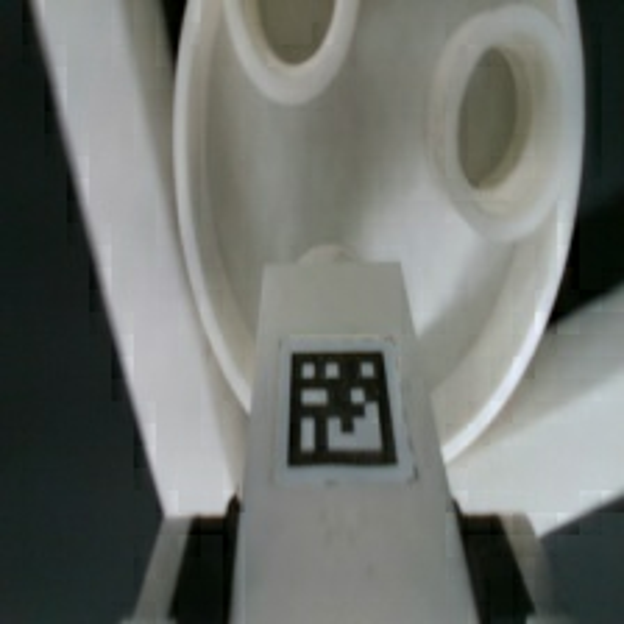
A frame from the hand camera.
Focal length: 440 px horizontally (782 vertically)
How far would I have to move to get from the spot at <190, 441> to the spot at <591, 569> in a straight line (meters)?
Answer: approximately 0.143 m
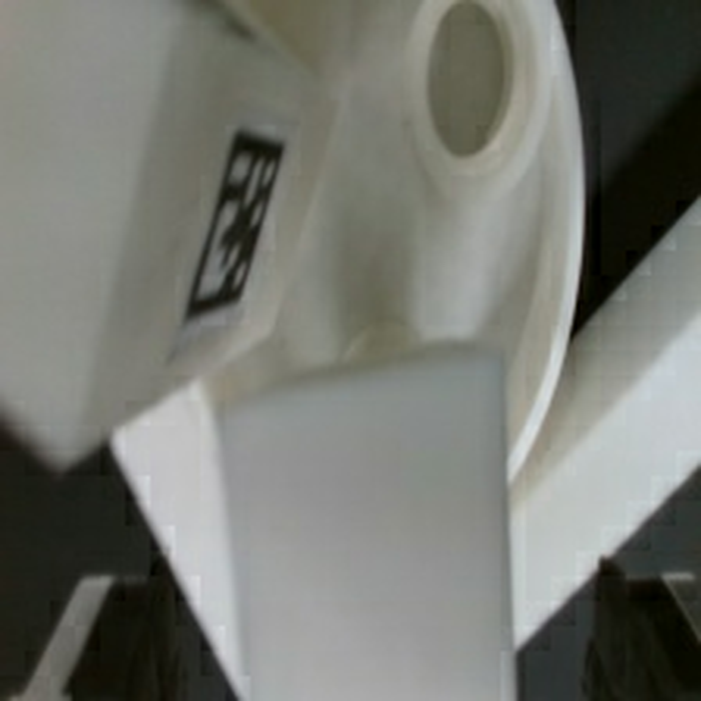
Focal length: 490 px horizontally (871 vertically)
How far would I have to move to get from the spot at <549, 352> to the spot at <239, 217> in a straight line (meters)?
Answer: approximately 0.079 m
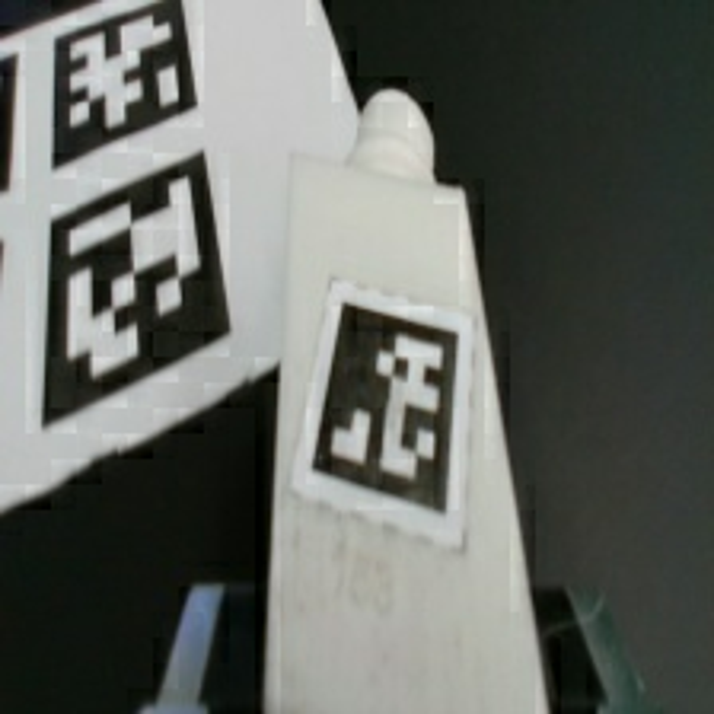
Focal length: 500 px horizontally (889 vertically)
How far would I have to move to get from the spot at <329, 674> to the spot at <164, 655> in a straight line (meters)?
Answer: approximately 0.060 m
